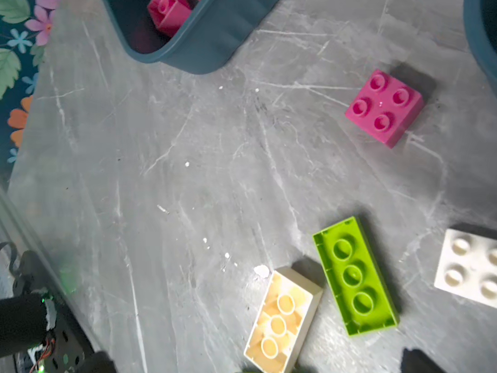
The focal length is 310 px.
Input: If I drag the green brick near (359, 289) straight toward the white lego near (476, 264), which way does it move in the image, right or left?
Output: right
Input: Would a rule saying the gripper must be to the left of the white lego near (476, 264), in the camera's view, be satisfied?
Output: yes
